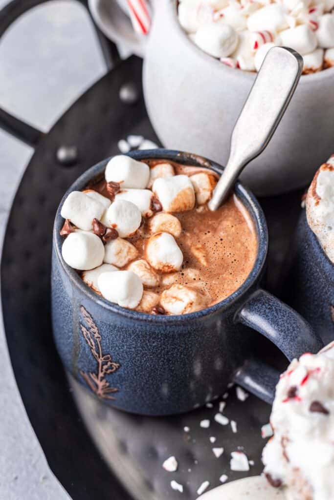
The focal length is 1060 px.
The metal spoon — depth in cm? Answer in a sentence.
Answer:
The distance between the lens and the metal spoon is 46.2 centimetres.
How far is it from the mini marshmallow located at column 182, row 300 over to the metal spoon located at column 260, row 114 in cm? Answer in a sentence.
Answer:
The 3D distance between the mini marshmallow located at column 182, row 300 and the metal spoon located at column 260, row 114 comes to 9.2 centimetres.
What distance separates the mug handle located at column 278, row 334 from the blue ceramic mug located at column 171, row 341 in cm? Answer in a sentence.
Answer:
Between the mug handle located at column 278, row 334 and the blue ceramic mug located at column 171, row 341, the distance is 4.3 centimetres.
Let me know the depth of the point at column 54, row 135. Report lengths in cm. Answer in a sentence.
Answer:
Along the camera's viewing axis, the point at column 54, row 135 is 56.6 centimetres out.
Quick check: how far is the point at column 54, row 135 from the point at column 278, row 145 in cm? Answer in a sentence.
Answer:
In the real scene, the point at column 54, row 135 and the point at column 278, row 145 are separated by 13.2 centimetres, point to point.
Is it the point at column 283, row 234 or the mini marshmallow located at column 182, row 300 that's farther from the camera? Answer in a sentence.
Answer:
Given the point at column 283, row 234 and the mini marshmallow located at column 182, row 300, the farther one from the lens is the point at column 283, row 234.
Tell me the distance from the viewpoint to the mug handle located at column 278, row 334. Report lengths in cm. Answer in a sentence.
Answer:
The depth at the mug handle located at column 278, row 334 is 42.5 centimetres.
